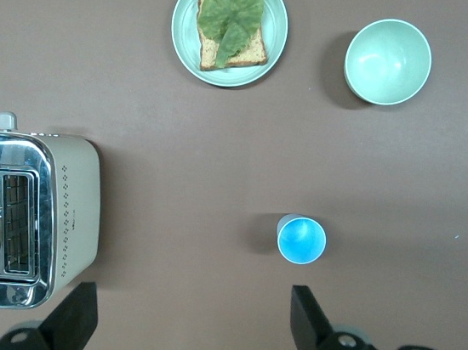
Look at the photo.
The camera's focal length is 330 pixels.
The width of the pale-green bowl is 14 cm.
